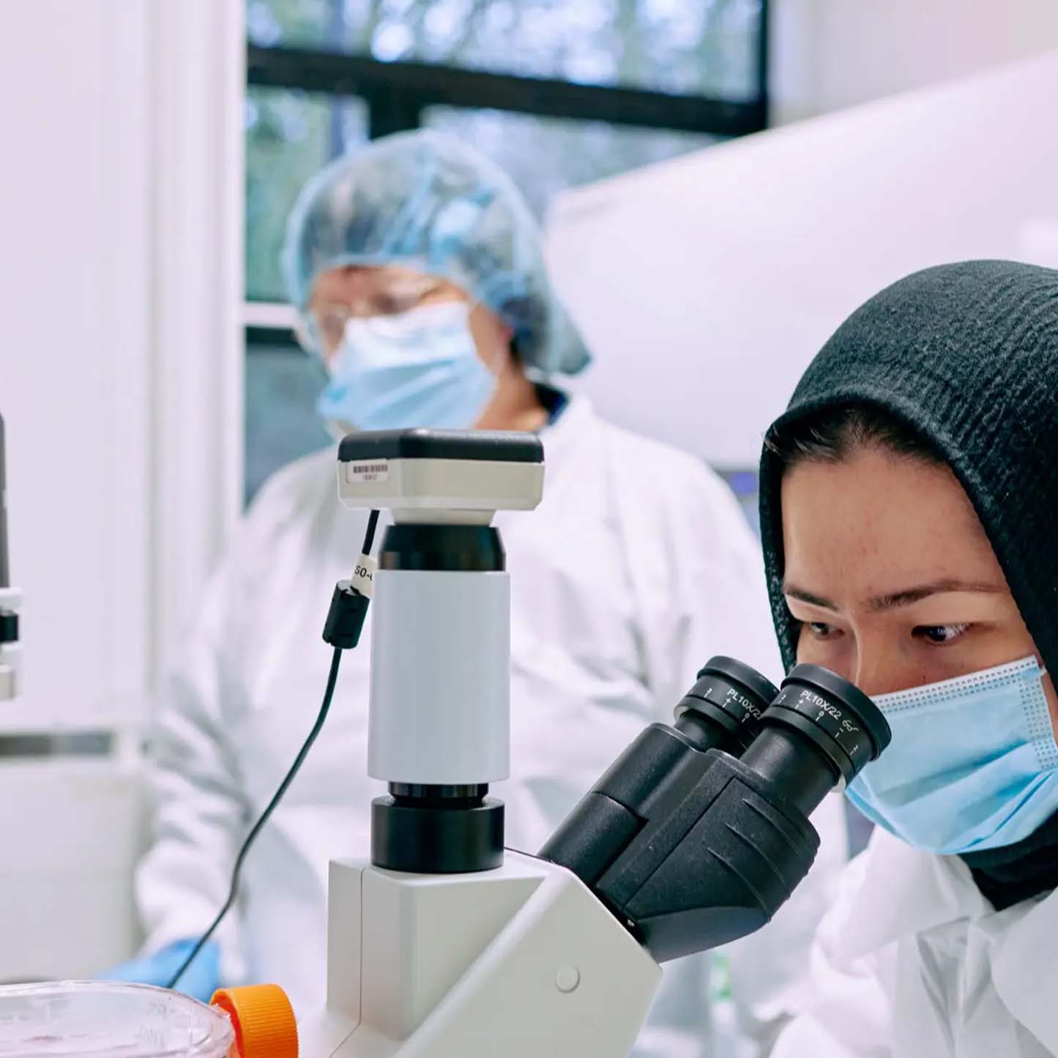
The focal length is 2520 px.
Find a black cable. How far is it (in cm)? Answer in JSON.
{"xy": [301, 753], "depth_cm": 114.7}
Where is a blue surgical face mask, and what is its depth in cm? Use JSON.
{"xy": [967, 764], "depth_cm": 130.7}
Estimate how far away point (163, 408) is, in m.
2.534
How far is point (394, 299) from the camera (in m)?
2.200
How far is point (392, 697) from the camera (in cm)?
102.4
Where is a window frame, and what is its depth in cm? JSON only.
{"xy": [498, 93], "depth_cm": 376.6}
